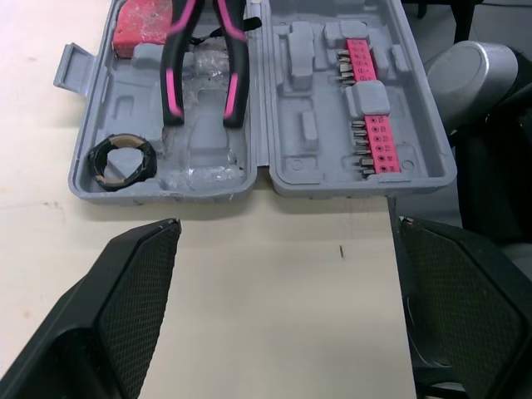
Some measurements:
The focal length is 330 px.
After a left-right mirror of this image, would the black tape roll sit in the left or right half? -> right
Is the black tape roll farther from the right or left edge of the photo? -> right
